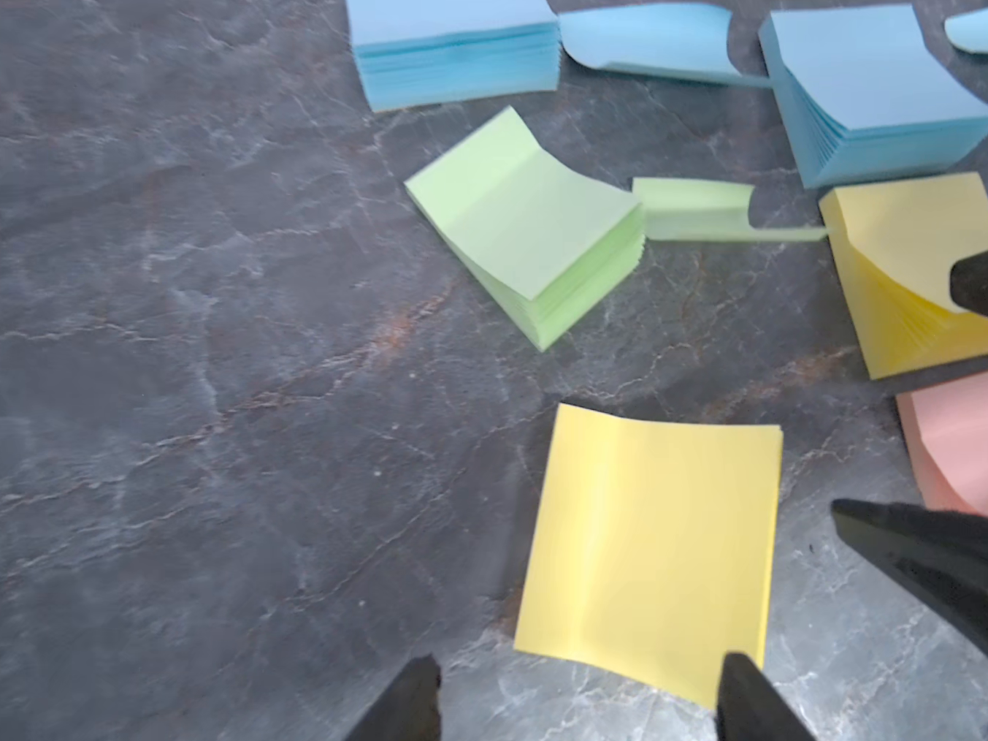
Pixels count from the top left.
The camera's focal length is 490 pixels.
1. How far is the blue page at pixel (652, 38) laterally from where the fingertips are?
Roughly 3.7 centimeters to the right for the blue page at pixel (652, 38).
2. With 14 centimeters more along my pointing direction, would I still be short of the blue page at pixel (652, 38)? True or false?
True.
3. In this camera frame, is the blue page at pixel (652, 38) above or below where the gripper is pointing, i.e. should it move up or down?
Up from the camera's view.
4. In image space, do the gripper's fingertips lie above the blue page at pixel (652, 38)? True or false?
False.
